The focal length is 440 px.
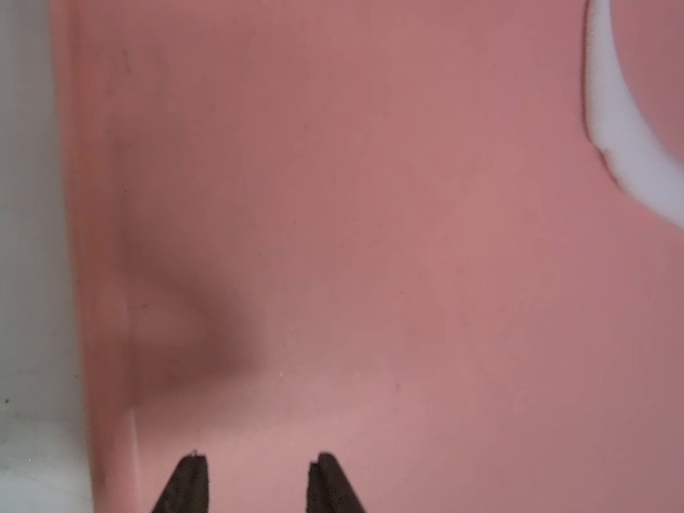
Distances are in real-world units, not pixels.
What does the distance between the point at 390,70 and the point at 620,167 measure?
83mm

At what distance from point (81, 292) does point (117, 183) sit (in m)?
0.026

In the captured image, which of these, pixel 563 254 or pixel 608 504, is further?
pixel 608 504

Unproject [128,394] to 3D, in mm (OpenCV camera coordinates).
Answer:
(-55, 33, 107)

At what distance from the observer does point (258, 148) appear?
4.21 inches

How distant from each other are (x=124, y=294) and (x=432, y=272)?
0.085m

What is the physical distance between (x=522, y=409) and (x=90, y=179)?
0.480ft

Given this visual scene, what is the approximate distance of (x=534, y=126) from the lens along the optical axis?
138 millimetres

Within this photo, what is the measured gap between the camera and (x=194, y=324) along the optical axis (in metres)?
0.110

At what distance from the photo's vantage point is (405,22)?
116 millimetres

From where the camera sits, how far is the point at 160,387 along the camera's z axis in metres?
0.110

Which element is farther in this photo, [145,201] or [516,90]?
[516,90]

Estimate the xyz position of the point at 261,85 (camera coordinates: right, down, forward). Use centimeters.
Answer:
(-2.0, -4.0, 10.4)

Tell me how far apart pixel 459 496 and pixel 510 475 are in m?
0.020

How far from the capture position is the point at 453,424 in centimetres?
14.8

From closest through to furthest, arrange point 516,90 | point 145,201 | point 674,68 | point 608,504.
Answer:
point 145,201 < point 516,90 < point 674,68 < point 608,504

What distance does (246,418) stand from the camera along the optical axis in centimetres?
12.1

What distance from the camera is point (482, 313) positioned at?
14.4cm

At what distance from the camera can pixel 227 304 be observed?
0.112 meters

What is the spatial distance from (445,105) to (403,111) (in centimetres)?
1.3

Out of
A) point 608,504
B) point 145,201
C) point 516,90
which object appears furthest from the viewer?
point 608,504

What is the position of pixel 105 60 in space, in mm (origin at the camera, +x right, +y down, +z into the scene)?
(-54, -42, 89)

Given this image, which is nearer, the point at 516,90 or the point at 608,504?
the point at 516,90
